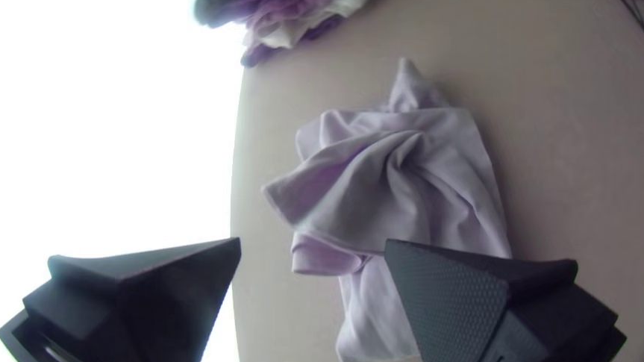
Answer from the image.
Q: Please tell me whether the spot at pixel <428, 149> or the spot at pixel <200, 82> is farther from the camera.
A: spot at pixel <200, 82>
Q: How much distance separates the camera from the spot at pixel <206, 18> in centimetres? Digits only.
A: 30.2
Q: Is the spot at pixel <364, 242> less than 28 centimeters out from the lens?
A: yes
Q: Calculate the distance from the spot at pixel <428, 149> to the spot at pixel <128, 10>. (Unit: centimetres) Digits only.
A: 70.4
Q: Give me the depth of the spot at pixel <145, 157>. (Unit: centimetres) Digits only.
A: 43.0
